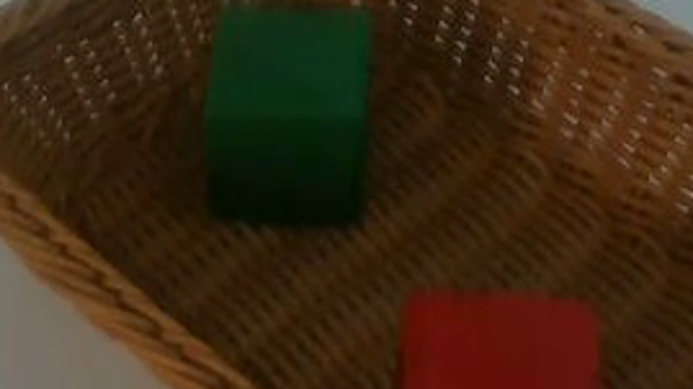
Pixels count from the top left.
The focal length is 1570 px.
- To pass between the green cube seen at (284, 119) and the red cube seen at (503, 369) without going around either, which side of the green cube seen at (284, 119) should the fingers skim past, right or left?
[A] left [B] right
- [B] right
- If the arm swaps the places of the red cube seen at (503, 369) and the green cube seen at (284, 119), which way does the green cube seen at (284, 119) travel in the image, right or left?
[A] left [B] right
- [B] right
